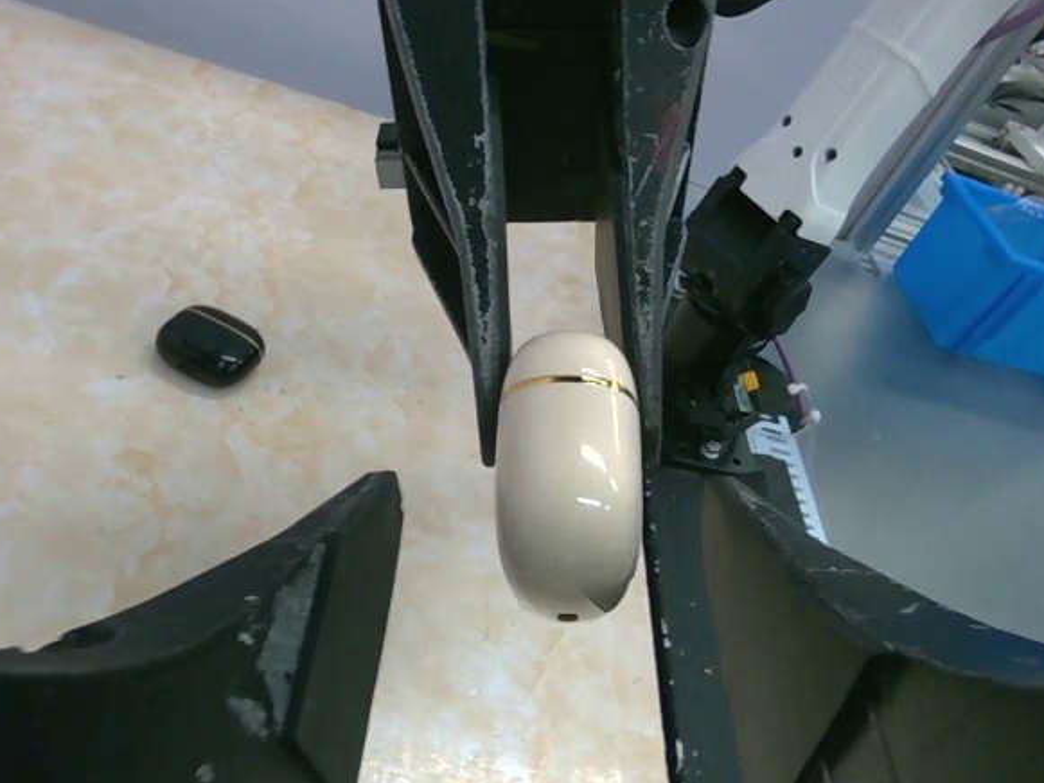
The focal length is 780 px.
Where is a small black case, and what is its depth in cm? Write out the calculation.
Pixel: (211, 347)
Opposite edges: (164, 323), (254, 368)
Apparent span = sqrt((254 - 164)^2 + (368 - 323)^2) = 101 px
Actual span: about 5.4 cm
Distance from the camera = focal length * actual span / apparent span = 780 * 5.4 / 101 = 41.7 cm
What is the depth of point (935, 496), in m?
0.59
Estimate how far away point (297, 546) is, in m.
0.10
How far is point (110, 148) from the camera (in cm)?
54.2
